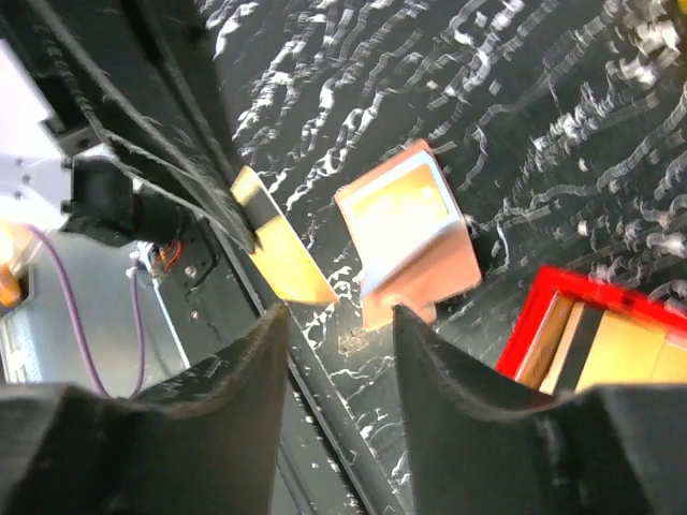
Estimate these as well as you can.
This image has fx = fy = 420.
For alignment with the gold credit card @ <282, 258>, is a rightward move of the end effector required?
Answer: no
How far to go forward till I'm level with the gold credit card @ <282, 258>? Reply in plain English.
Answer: Along the gripper's pointing direction, the gold credit card @ <282, 258> lies ahead of the fingertips by 0.019 m.
